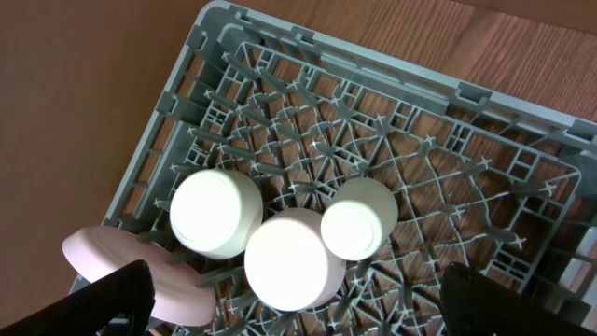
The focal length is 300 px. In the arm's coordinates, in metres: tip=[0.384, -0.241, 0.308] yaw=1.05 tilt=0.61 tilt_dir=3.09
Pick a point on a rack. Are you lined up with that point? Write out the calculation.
Rack: pixel (448, 187)
Where the gripper would land if lowered vertically: (359, 227)
Gap right in the picture: about 0.093 m
Gap up in the picture: about 0.041 m
Picture right, in the arm's axes = (cos(yaw), sin(yaw)) = (cos(1.05), sin(1.05)) = (0.498, 0.867)
Picture up, in the arm's axes = (-sin(yaw), cos(yaw)) = (-0.867, 0.498)
Move = gap right * picture right + gap up * picture up = 0.093 * (0.498, 0.867) + 0.041 * (-0.867, 0.498) = (0.011, 0.101) m
New position = tip + move = (0.384, -0.241) + (0.011, 0.101) = (0.395, -0.140) m
Distance to move = sqrt(0.011^2 + 0.101^2) = 0.102 m
Lined up (within 0.02 m)? 0.102 >= 0.02, so no
